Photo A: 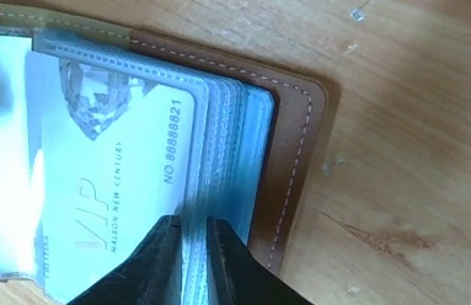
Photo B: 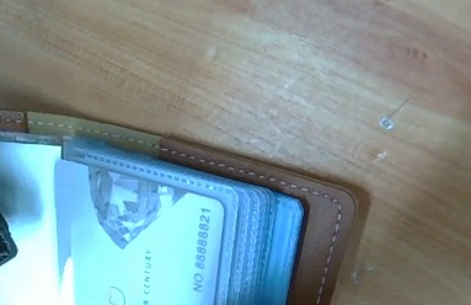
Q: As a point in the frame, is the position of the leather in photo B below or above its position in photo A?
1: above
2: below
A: 2: below
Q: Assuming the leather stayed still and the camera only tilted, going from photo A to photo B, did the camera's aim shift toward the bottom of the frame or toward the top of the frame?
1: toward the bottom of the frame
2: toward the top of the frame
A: 2: toward the top of the frame
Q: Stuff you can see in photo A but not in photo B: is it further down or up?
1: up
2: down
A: 2: down
